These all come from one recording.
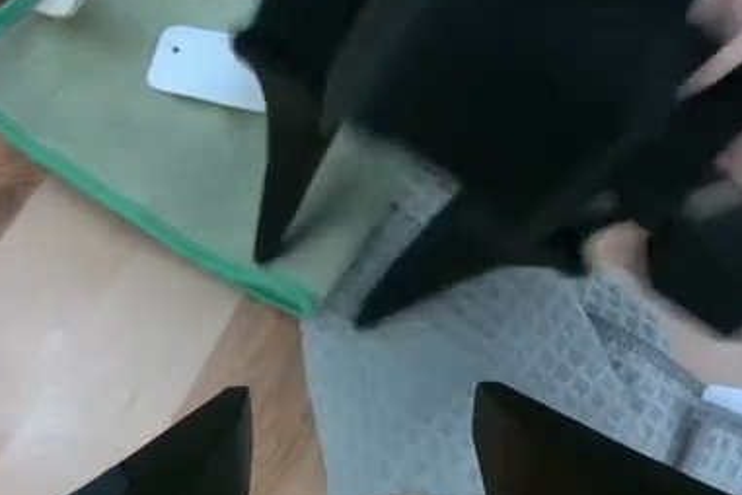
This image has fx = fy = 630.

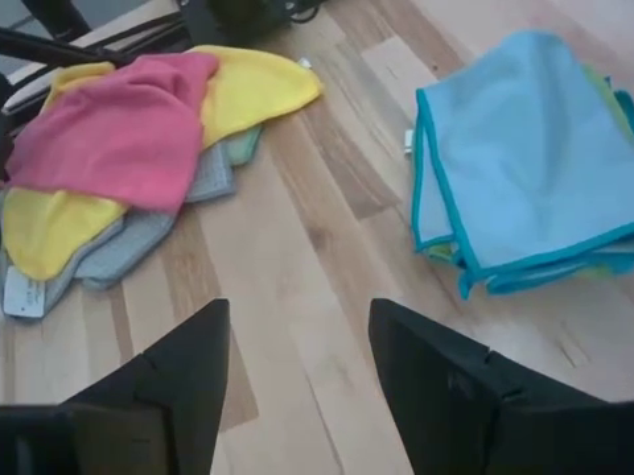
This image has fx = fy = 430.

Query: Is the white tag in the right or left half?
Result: left
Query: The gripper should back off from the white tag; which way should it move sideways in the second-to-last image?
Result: right
